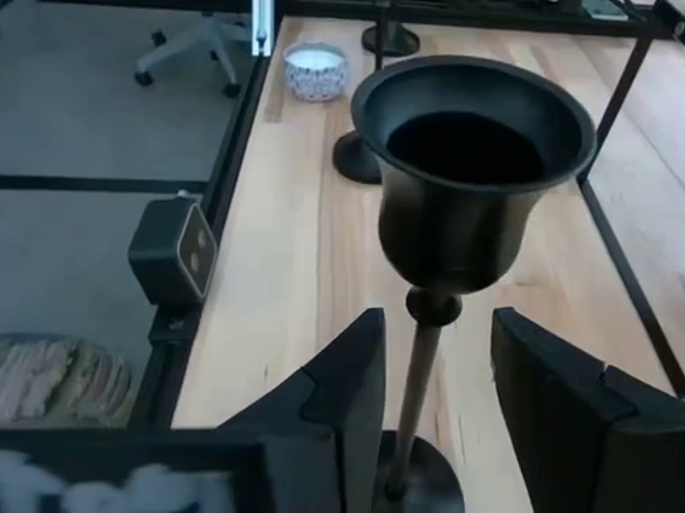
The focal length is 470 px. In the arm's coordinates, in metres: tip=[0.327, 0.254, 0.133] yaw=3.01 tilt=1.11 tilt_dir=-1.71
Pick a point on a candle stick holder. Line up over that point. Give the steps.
Candle stick holder: at (464, 185)
Where the gripper would land: (450, 336)
Gap right in the image ≈ -0.004 m
Gap up in the image ≈ -0.015 m (measured parallel to the ground, though from here the point appears above the landing spot)
Image right, in the arm's axes = (cos(yaw), sin(yaw)) = (cos(3.01), sin(3.01)) = (-0.991, 0.131)
Image up, in the arm's axes = (-sin(yaw), cos(yaw)) = (-0.131, -0.991)
Move = gap right * image right + gap up * image up = -0.004 * (-0.991, 0.131) + (-0.015) * (-0.131, -0.991) = (0.006, 0.014) m
Goal = tip + move = (0.327, 0.254) + (0.006, 0.014) = (0.333, 0.268) m
Length of the move = sqrt(0.006^2 + 0.014^2) = 0.015 m
Lined up to begin with (within 0.02 m)? 0.015 < 0.02, so yes
